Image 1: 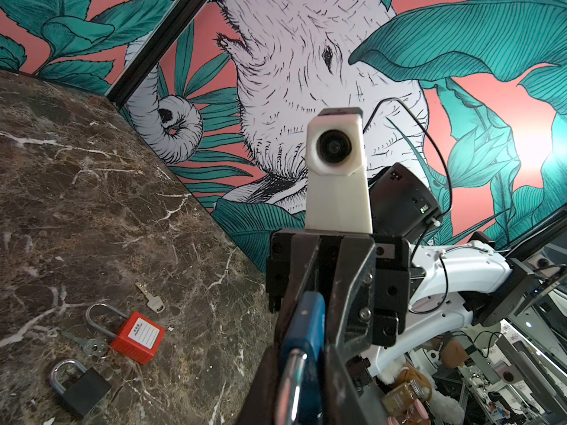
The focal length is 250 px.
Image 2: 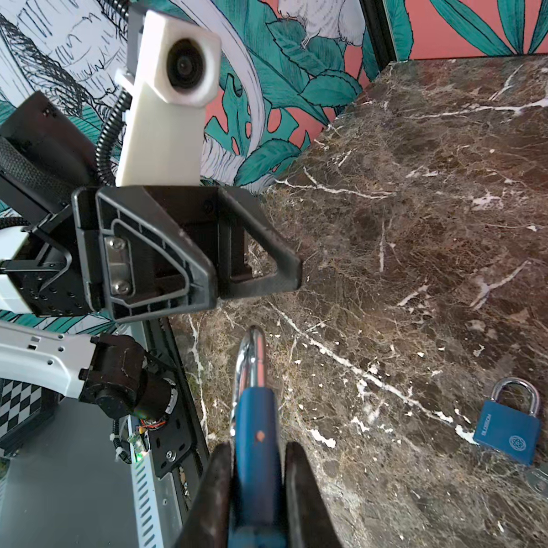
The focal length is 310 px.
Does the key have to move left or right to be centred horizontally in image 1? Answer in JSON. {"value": "right"}
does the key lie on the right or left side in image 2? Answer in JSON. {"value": "right"}
